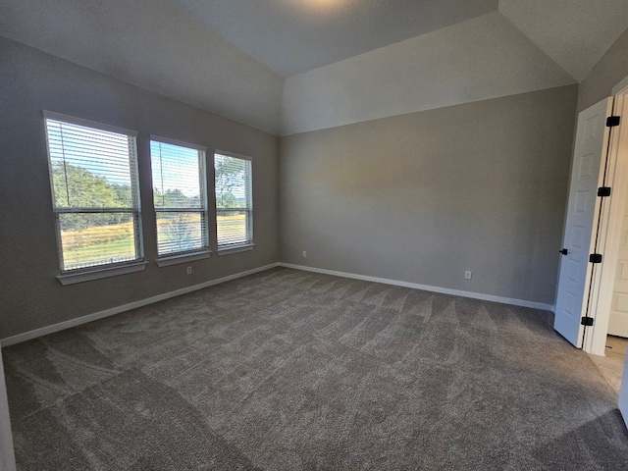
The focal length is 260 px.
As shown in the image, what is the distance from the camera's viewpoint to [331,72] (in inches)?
156

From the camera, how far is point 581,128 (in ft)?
9.00

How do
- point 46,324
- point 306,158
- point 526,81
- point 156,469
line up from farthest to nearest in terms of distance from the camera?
point 306,158 → point 526,81 → point 46,324 → point 156,469

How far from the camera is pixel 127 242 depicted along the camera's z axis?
343cm

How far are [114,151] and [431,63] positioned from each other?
4171mm

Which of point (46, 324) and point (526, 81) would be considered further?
point (526, 81)

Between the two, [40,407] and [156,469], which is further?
[40,407]

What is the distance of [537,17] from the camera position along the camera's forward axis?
99.9 inches

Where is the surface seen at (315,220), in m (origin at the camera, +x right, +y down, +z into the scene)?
(0.03, -0.31, 5.39)

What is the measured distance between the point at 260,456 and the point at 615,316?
12.4 feet

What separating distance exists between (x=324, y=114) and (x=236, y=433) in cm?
468

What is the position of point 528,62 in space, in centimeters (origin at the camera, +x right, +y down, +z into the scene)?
(256, -207, 312)

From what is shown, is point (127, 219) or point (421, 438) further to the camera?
point (127, 219)

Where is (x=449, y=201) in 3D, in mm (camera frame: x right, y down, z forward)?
(2097, -522, 4031)

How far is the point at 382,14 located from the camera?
2.80 meters

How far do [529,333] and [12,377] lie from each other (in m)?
4.89

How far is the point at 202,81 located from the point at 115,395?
3.71 meters

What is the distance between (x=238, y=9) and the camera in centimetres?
274

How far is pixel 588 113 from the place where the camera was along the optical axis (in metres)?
2.62

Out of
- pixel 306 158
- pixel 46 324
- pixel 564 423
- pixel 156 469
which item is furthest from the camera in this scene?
pixel 306 158

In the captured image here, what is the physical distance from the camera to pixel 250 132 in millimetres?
4969

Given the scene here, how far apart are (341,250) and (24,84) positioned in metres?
4.58

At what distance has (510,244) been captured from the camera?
12.0 ft
